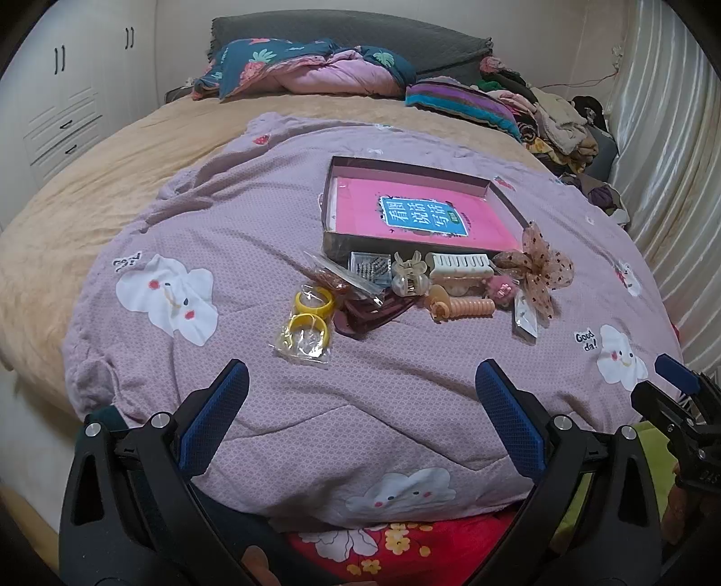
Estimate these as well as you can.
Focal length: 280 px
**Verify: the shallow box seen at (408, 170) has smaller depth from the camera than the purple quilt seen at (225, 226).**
No

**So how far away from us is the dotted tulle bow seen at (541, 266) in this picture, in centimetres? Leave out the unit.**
28.4

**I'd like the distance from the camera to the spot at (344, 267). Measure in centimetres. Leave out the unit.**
29.9

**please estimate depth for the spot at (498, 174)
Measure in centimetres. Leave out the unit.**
59.0

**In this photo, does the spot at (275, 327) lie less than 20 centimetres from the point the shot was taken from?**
No

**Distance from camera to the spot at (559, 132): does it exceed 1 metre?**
Yes

